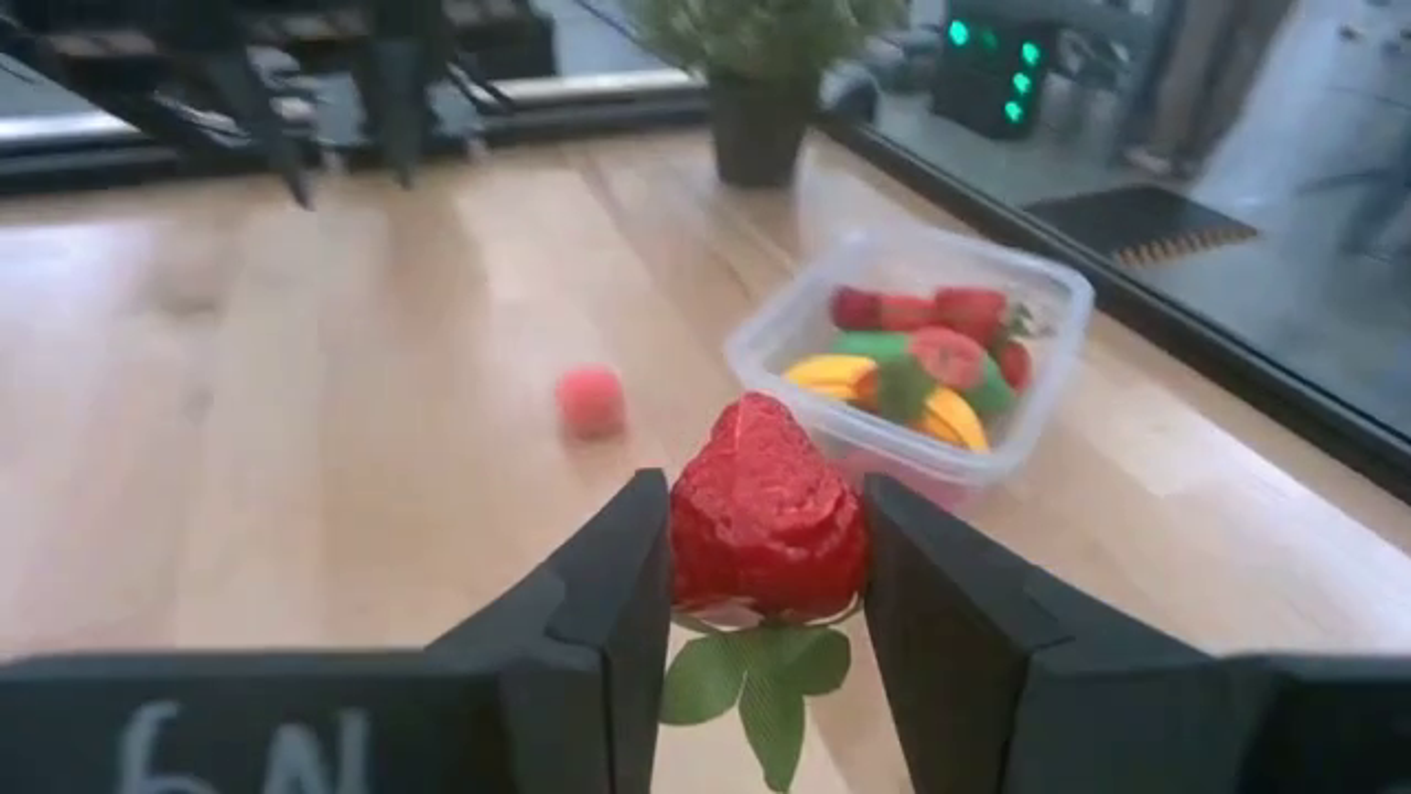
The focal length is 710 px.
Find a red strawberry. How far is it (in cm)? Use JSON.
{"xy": [966, 307], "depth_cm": 34.2}
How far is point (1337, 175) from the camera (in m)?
2.853
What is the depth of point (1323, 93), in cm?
286.9
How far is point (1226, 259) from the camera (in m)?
2.377
